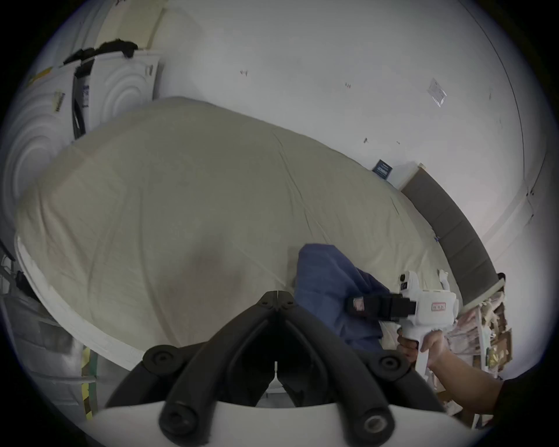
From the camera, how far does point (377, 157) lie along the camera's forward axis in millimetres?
1131

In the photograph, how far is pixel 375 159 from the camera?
3.742ft

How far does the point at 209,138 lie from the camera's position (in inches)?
17.95

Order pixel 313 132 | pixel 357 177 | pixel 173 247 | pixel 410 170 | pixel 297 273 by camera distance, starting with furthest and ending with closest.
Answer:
pixel 410 170, pixel 313 132, pixel 357 177, pixel 297 273, pixel 173 247

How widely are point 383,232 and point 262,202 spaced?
442 millimetres

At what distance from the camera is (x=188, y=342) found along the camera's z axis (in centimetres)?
14.6

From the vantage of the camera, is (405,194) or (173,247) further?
(405,194)

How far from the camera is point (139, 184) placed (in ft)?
0.817

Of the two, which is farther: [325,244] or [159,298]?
[325,244]

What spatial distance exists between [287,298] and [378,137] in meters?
1.382

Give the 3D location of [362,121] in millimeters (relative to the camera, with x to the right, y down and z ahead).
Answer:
(589, -734, 939)

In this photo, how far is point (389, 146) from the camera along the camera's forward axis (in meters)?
1.047

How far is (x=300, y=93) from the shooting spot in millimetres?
836

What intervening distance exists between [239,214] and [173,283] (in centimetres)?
17.3

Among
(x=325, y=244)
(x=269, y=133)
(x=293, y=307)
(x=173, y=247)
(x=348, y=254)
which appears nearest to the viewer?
(x=293, y=307)

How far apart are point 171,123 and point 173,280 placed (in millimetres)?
568

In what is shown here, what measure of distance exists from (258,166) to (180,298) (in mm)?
386

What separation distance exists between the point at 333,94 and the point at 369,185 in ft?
2.133

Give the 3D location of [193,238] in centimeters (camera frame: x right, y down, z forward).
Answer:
(-13.8, 2.3, 23.9)

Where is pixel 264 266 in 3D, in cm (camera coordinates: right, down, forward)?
(-2.5, 6.9, 26.1)

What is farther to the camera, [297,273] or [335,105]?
[335,105]

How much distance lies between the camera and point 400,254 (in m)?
0.486

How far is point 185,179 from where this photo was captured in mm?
308
